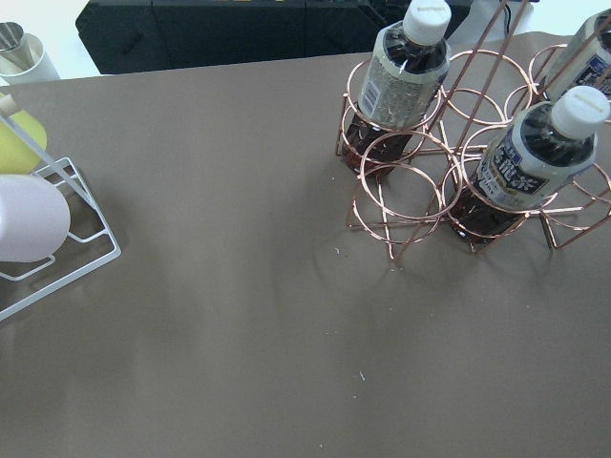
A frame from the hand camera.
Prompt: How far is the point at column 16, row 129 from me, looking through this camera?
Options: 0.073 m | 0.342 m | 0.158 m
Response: 0.342 m

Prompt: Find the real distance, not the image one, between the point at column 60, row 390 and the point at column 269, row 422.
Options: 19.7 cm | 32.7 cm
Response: 19.7 cm

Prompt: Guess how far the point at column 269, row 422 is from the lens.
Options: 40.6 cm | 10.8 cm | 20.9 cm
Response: 40.6 cm

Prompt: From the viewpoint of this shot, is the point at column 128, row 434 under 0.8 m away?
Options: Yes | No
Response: Yes

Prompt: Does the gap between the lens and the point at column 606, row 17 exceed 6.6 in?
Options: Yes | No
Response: Yes

